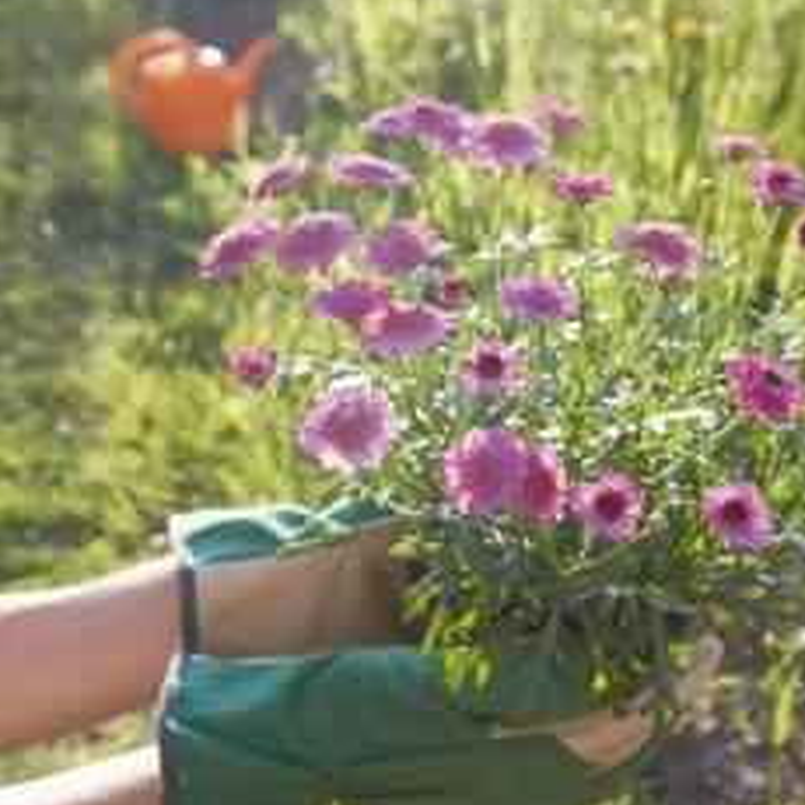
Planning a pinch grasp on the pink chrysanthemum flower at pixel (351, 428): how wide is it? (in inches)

around 1.7 inches

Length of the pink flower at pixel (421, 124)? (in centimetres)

around 4.8 centimetres

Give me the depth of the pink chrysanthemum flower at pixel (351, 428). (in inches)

around 41.8 inches

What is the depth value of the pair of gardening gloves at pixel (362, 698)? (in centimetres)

around 118.0 centimetres

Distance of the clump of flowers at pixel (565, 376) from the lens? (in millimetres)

around 1157 millimetres

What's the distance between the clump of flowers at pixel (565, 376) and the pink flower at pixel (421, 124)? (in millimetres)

around 143 millimetres

